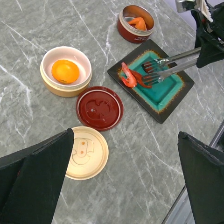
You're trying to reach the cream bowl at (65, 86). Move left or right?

Left.

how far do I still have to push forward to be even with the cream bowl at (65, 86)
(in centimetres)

22.0 cm.

